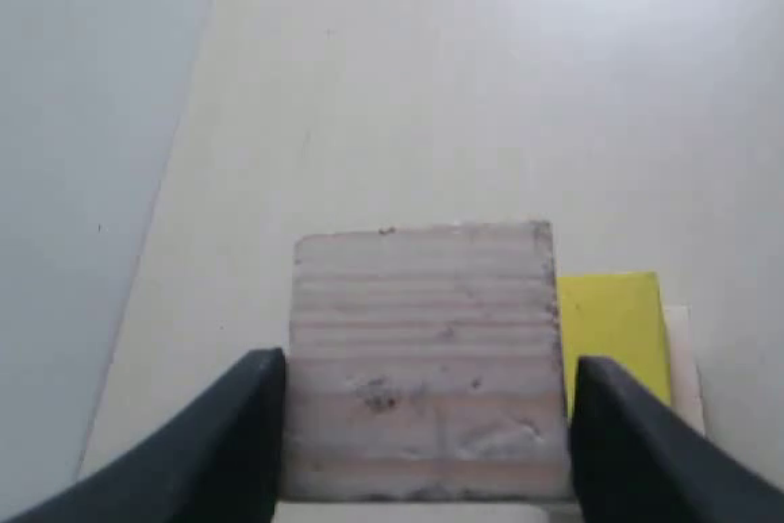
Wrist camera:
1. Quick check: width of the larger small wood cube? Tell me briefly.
In reality, the larger small wood cube is 47 millimeters wide.
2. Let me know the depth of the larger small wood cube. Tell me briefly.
Measured from the camera, the larger small wood cube is 112 millimeters away.
